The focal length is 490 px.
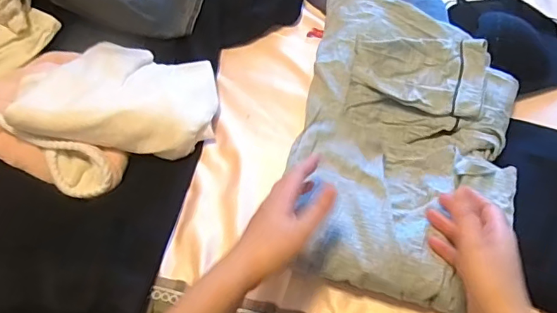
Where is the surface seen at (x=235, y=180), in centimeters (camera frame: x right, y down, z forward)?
(-5.8, 3.2, 65.2)

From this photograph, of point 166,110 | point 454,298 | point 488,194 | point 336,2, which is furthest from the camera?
point 336,2

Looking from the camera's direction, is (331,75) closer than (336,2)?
Yes

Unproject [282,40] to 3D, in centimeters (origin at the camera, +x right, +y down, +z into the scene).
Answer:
(0.7, -19.5, 80.7)

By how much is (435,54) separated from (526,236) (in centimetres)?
26.6

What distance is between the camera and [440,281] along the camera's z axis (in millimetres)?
499

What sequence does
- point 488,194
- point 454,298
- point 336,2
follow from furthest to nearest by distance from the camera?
1. point 336,2
2. point 488,194
3. point 454,298

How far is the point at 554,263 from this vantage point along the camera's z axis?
1.728 ft

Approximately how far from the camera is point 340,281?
1.756 feet

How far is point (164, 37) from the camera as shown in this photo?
0.793 m

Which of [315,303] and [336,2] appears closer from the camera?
[315,303]

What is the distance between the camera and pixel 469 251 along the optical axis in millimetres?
428

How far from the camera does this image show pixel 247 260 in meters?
0.439

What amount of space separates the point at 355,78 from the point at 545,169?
0.844ft

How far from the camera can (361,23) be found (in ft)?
2.306

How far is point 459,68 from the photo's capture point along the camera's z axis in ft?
2.094

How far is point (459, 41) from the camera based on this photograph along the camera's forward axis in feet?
2.165

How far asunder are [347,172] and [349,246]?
0.350 ft

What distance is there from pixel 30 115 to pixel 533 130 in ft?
2.115

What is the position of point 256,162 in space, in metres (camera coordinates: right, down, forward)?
(-0.030, 0.007, 0.661)

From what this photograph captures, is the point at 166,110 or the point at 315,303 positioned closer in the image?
the point at 315,303

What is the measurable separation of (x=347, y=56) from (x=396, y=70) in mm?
76

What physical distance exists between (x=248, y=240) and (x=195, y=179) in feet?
0.748
